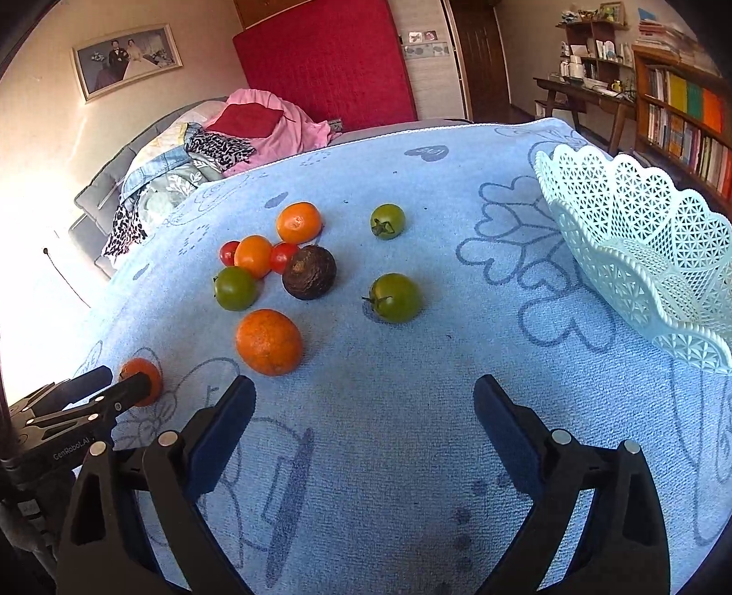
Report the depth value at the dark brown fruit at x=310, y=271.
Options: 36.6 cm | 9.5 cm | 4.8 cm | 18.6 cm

18.6 cm

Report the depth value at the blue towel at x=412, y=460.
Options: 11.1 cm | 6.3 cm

11.1 cm

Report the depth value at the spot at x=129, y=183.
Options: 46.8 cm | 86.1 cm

86.1 cm

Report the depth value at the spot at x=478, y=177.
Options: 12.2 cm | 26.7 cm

26.7 cm

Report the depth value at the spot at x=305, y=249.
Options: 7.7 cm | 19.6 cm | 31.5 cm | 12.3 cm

19.6 cm

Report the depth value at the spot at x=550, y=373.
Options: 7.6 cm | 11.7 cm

11.7 cm

